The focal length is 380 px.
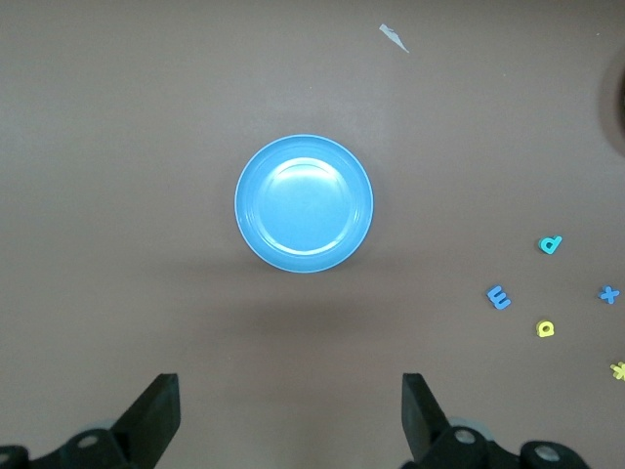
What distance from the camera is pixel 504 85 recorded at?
0.548 metres

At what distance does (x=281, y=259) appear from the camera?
558mm

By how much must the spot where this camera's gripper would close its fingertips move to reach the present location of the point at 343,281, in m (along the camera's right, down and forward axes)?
(0.053, 0.004, 0.419)

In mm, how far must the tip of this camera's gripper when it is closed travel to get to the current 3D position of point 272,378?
470

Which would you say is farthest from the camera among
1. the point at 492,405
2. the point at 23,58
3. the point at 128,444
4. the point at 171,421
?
the point at 492,405

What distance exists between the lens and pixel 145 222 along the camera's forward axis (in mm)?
562

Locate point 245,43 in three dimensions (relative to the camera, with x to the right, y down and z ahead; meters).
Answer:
(-0.098, -0.275, 0.530)

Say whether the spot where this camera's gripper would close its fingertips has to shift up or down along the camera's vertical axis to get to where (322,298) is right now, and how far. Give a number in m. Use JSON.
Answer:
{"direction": "down", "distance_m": 0.030}

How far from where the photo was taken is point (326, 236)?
565mm

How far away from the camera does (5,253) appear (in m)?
0.562

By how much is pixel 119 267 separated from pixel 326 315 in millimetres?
324

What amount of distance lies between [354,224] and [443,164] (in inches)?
6.30

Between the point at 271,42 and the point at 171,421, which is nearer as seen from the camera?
the point at 171,421

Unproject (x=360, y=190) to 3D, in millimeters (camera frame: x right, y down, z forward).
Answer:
(66, -70, 548)

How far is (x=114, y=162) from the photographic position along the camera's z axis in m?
0.548

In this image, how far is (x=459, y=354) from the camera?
1.986 ft

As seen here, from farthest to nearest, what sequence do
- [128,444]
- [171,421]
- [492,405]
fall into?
1. [492,405]
2. [171,421]
3. [128,444]

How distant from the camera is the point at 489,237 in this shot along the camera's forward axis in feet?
1.903

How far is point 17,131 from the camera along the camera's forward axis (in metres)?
0.538

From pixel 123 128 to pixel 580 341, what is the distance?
782mm

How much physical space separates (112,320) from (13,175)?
256mm

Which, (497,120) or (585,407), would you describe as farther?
(585,407)

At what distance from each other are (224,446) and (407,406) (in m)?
0.566

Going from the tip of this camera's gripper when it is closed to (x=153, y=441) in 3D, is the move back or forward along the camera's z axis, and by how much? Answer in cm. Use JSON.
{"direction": "back", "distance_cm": 3.5}

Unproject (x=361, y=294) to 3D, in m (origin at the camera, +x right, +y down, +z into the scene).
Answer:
(0.072, 0.086, 0.587)

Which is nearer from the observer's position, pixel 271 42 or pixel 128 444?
pixel 128 444

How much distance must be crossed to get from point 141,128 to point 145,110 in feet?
0.085
